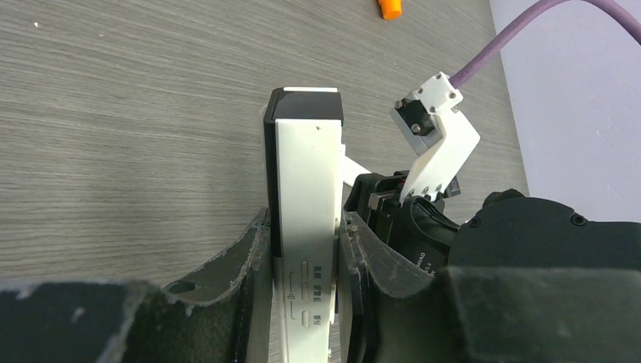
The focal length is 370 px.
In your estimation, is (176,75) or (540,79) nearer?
(176,75)

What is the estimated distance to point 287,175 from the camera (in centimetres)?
11.0

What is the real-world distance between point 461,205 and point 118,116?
464 mm

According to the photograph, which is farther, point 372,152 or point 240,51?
point 372,152

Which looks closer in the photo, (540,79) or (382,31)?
(382,31)

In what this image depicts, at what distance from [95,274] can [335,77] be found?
11.88 inches

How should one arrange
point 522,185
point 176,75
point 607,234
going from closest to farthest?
point 607,234 → point 176,75 → point 522,185

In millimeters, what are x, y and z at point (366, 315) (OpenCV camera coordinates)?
(8, 24, 67)

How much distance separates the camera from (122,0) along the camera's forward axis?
26.7 cm

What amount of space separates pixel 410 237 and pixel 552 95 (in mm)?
715

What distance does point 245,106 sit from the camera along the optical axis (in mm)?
323

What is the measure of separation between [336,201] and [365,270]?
0.033m

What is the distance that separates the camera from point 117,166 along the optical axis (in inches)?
9.60

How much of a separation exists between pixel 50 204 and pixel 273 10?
0.267 m

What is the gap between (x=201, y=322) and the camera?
1.88 inches

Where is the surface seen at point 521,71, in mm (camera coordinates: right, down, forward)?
(445, -244, 801)

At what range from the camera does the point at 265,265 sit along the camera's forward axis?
0.325 feet

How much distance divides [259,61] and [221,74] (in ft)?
0.154

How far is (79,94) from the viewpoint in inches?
9.33

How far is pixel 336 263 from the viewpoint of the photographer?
12.6cm

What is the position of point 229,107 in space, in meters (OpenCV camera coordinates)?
(-0.078, -0.064, 0.312)

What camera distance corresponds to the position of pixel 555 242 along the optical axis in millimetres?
131

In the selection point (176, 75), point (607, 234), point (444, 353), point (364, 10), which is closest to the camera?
point (444, 353)
